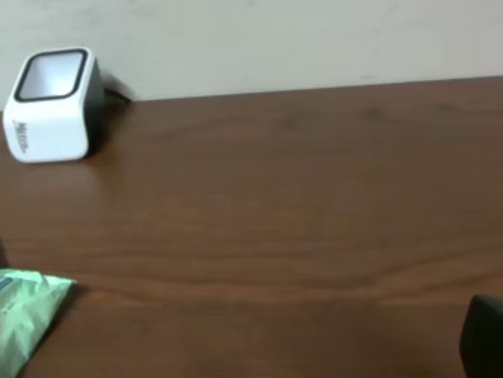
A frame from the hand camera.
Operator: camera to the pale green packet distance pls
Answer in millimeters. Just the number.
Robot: 303
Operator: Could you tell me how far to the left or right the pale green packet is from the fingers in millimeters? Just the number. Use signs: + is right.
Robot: -124
